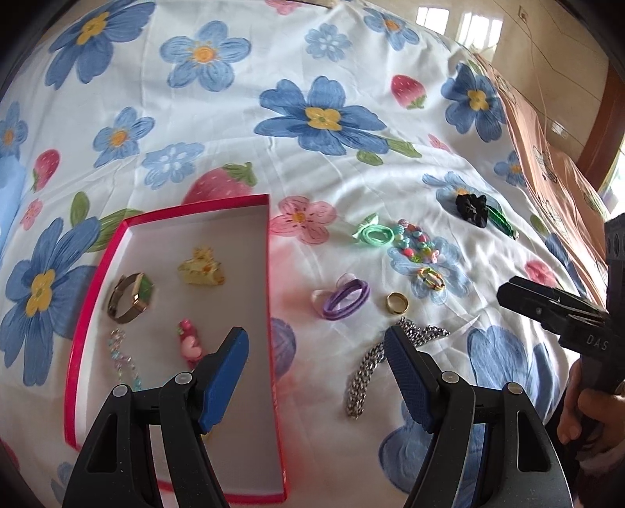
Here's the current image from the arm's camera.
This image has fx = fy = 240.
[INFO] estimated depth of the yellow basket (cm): Can't see any yellow basket.
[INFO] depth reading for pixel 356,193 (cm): 31.3
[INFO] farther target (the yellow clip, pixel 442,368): yellow clip
